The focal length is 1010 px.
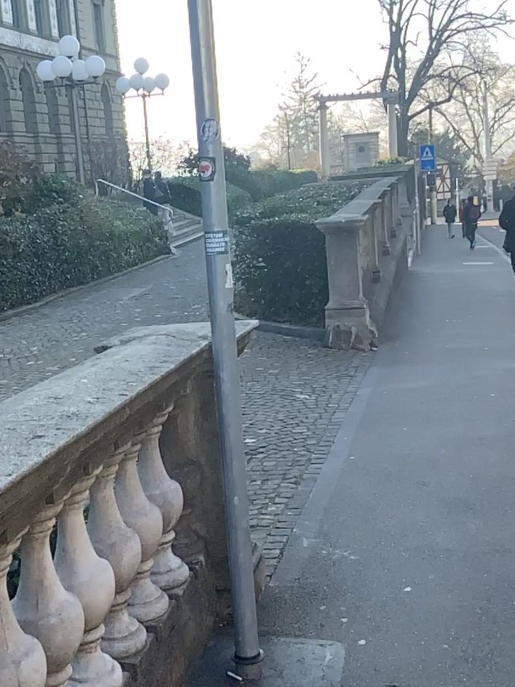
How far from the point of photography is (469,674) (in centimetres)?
335

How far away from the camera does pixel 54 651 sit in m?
2.43

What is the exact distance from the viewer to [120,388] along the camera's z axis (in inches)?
104

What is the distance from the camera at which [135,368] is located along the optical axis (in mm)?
2810

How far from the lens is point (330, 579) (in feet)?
13.7

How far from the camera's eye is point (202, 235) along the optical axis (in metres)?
3.03

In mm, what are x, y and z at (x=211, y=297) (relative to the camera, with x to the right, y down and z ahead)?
(-144, -143, 3146)

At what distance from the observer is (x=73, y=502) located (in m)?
2.51

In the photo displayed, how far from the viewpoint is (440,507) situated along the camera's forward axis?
5.05 meters

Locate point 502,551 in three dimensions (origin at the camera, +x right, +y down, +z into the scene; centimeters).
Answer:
(105, 89, 446)

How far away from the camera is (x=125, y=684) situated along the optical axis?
2.89m
